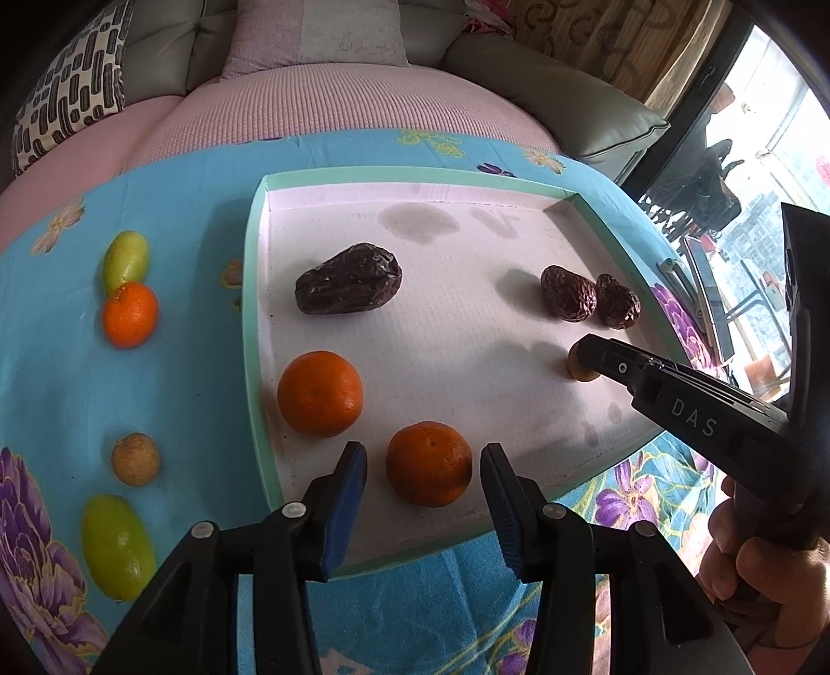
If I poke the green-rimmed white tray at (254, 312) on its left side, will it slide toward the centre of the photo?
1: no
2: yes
2
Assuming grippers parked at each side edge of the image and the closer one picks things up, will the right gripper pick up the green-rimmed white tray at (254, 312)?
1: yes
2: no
2
